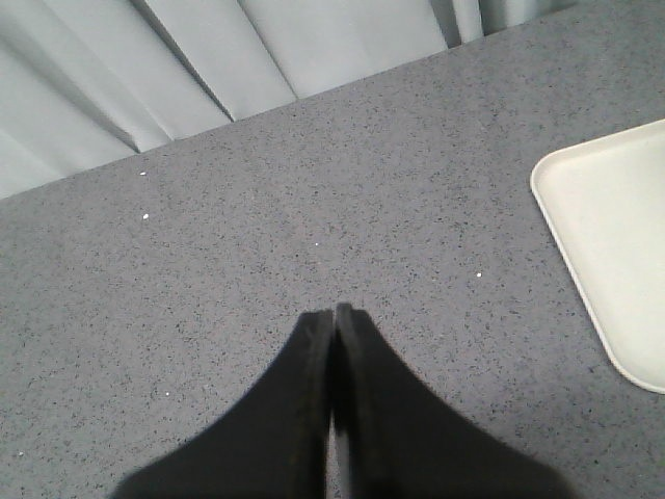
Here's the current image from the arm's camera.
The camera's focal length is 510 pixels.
Given the spot at [311, 271] and the spot at [400, 392], the farther one from the lens is the spot at [311, 271].
From the viewpoint of this photo, the spot at [639, 355] is 35.6 cm away.
Looking at the spot at [295, 215] and the spot at [404, 293], the one further back is the spot at [295, 215].
In this image, the depth of the spot at [550, 66] is roughly 53.5 cm.
The distance between the lens and the spot at [102, 179] is 68.0 cm.
